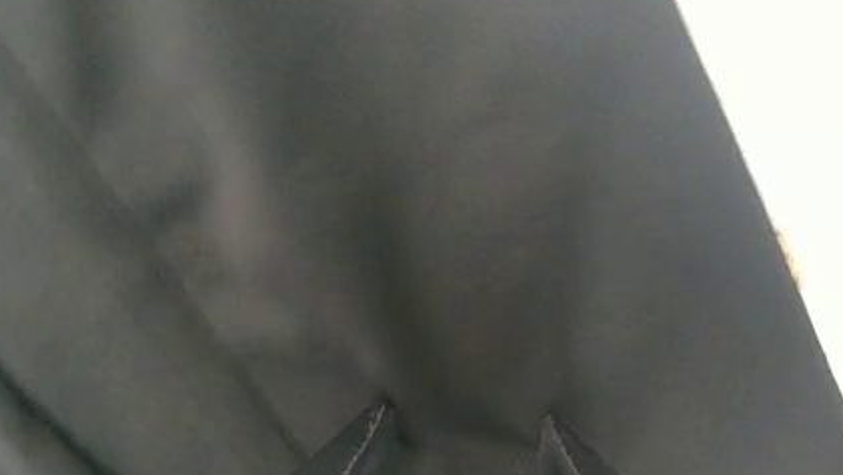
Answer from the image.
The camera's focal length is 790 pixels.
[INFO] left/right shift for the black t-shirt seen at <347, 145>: Left: 1.9 centimeters.
